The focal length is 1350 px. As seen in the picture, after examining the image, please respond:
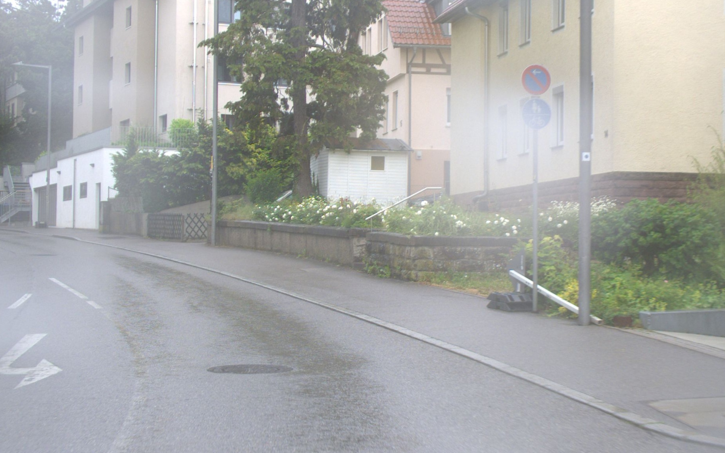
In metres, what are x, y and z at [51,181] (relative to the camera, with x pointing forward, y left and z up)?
(78.45, 18.05, 2.59)

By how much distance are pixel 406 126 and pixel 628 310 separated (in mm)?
34590

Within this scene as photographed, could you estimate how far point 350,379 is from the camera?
40.0 ft

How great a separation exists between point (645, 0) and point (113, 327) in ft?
54.7

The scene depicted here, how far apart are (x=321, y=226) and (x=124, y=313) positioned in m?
14.4

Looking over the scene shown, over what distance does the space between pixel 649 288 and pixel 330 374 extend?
5.82 metres

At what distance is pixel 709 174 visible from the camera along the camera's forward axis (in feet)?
97.8

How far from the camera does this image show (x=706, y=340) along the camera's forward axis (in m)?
15.9

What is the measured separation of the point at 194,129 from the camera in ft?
203

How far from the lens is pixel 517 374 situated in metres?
12.1

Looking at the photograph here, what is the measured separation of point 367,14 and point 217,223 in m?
13.5

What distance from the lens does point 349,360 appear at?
13.4m

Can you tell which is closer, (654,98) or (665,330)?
(665,330)

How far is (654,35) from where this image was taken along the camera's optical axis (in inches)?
1171

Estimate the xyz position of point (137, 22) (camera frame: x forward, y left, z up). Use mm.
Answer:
(68603, 11443, 10276)

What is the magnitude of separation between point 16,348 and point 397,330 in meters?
4.47

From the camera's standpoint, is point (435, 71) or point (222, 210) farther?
point (435, 71)

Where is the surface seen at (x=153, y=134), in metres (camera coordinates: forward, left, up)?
(63.83, 9.86, 4.31)

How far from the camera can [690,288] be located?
17.8 metres

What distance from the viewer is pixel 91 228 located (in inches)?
2550

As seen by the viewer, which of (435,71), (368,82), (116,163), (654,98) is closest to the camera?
(654,98)

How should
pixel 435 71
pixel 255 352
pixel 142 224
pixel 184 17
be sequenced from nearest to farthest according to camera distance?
1. pixel 255 352
2. pixel 435 71
3. pixel 142 224
4. pixel 184 17
